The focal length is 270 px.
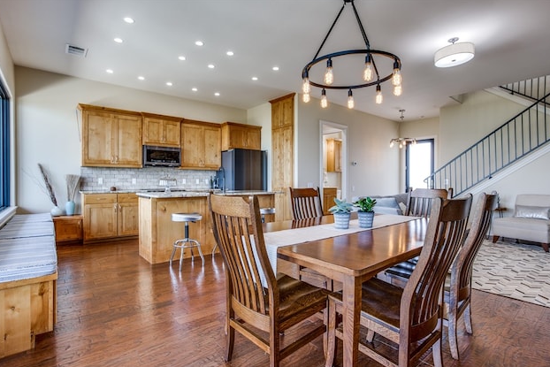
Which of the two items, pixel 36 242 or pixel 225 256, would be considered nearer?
pixel 225 256

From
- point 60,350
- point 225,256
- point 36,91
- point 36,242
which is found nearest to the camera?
point 225,256

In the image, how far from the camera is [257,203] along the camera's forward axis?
1285mm

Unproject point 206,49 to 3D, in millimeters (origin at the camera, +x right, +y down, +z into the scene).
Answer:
(-957, -1879, 3833)

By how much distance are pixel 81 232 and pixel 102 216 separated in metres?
0.40

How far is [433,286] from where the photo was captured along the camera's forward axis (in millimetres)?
1345

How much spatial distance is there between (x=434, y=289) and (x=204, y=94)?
19.0ft

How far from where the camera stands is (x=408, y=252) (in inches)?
59.0

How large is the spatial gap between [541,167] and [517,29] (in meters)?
3.28

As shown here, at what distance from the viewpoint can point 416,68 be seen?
438 cm

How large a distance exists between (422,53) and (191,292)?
4283 mm

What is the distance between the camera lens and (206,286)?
2.93m

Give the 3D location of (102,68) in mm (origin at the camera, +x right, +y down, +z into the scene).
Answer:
(-2943, -1959, 4681)

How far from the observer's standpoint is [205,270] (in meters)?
3.45

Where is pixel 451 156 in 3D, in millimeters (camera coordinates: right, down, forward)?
(4501, -700, 6935)

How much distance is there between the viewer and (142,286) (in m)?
2.92

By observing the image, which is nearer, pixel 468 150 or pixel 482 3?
pixel 482 3

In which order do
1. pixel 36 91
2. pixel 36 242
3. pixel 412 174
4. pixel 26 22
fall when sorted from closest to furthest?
pixel 36 242 < pixel 26 22 < pixel 36 91 < pixel 412 174

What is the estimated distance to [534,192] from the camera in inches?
205

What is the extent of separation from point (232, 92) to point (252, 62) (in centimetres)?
165

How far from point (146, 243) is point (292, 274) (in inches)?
103

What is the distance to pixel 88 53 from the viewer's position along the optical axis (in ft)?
13.5

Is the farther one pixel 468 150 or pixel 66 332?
pixel 468 150
